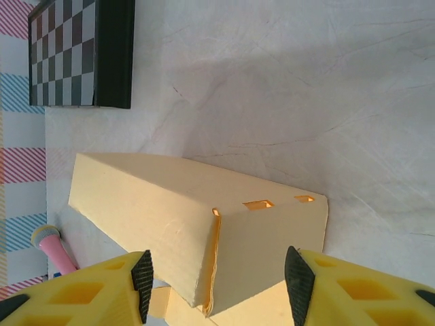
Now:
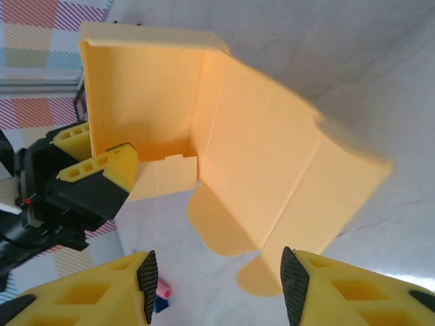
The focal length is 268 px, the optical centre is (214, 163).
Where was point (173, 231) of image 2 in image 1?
hidden
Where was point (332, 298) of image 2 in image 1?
on the gripper
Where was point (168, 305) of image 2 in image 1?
hidden
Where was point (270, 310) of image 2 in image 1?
out of view
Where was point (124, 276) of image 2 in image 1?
on the gripper
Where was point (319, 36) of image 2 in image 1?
[370, 127]
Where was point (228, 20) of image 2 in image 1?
[252, 24]
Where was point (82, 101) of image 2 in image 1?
[39, 22]
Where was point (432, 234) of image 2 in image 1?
out of view
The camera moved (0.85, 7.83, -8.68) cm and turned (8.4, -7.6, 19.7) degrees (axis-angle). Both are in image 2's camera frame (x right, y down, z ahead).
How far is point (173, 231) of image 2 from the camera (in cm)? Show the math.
In image 1: hidden, so can't triangulate
Depth by eye ≈ 50.2 cm
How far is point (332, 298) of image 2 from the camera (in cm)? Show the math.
In image 1: it moves with the camera, so can't triangulate
Depth by eye ≈ 6.0 cm
